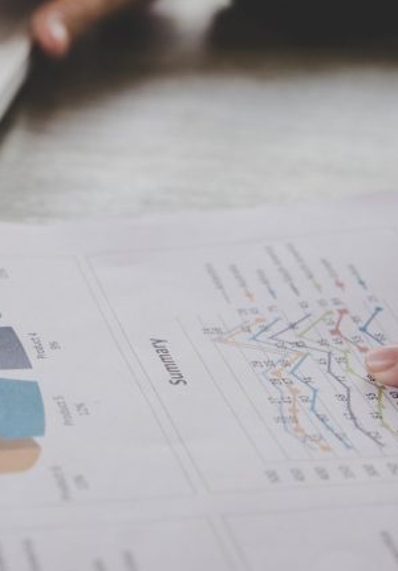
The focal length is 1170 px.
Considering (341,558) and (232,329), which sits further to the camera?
(232,329)

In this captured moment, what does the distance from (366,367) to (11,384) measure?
0.13m

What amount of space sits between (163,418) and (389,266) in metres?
0.16

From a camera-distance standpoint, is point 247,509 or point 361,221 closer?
point 247,509

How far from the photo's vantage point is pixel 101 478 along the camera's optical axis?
37 centimetres

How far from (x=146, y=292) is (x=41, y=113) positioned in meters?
0.23

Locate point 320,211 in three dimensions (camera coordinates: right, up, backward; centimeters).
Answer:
(6, 3, -55)

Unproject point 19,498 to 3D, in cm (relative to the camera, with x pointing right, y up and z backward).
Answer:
(-5, -6, -35)

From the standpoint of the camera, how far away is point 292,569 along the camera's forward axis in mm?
341

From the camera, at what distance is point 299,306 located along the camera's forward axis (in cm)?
48

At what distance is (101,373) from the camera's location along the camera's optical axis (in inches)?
16.6

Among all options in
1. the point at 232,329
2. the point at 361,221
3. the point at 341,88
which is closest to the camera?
the point at 232,329

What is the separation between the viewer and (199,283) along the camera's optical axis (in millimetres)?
488

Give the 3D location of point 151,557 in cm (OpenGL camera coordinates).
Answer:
(-1, -8, -34)

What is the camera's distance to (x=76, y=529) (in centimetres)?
34

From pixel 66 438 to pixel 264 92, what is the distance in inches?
15.5

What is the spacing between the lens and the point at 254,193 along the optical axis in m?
0.59

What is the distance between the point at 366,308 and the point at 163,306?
8 centimetres

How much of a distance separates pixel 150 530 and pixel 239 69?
467mm

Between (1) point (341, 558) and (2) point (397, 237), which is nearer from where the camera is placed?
(1) point (341, 558)

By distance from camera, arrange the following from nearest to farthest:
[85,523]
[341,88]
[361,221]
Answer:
[85,523], [361,221], [341,88]

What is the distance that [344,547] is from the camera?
0.35 meters

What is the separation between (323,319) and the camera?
48cm
